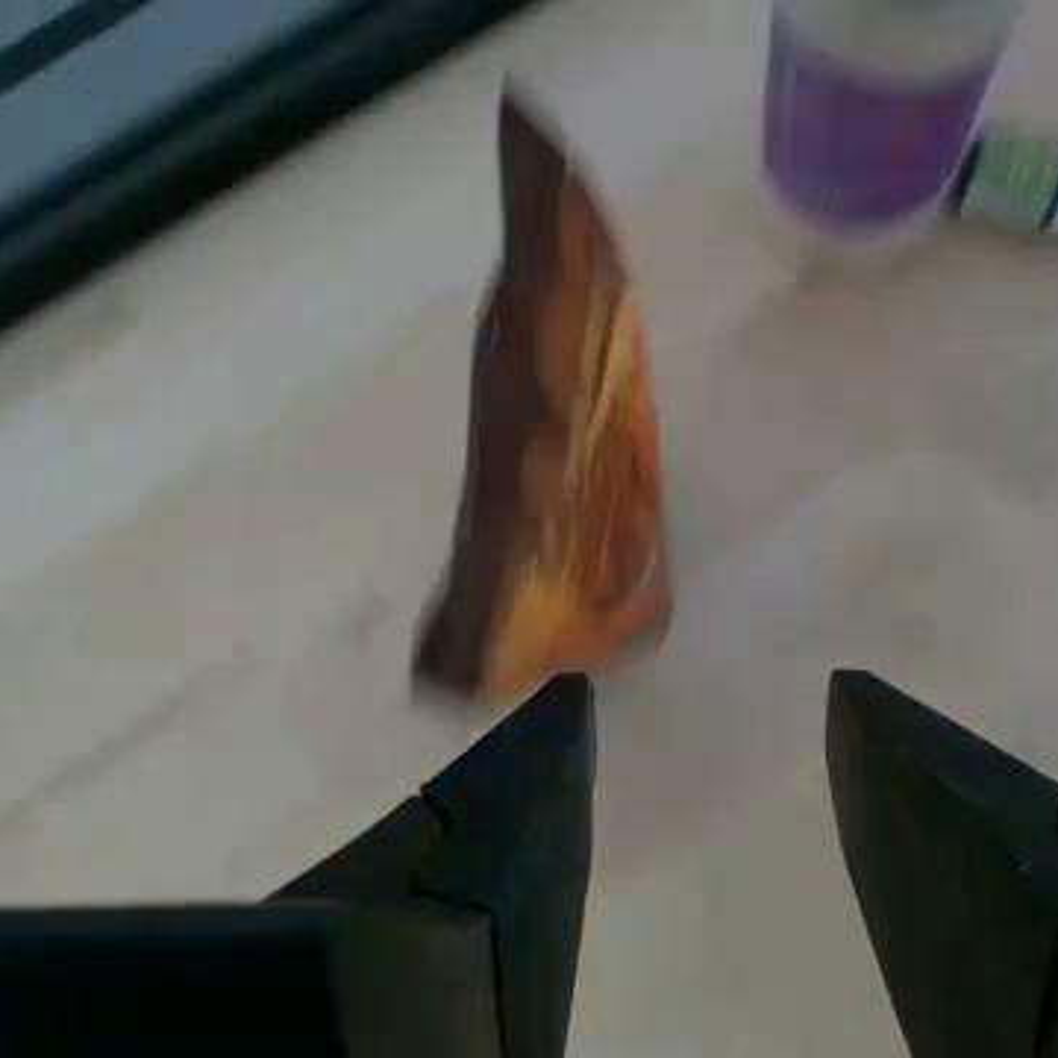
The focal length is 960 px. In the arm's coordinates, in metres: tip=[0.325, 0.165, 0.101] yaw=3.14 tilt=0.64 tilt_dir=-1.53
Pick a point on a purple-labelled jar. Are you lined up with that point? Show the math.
Purple-labelled jar: at (874, 121)
Going straight down, the gripper lands at: (681, 759)
Error right in the image: about 0.039 m
Error up in the image: about 0.117 m
Image right, in the arm's axes = (cos(yaw), sin(yaw)) = (cos(3.14), sin(3.14)) = (-1.000, 0.002)
Image up, in the arm's axes = (-sin(yaw), cos(yaw)) = (-0.002, -1.000)
Move = error right * image right + error up * image up = 0.039 * (-1.000, 0.002) + 0.117 * (-0.002, -1.000) = (-0.039, -0.117) m
Goal = tip + move = (0.325, 0.165) + (-0.039, -0.117) = (0.286, 0.048) m
Distance to move = sqrt((-0.039)^2 + (-0.117)^2) = 0.123 m
Lined up (within 0.02 m)? 0.123 >= 0.02, so no
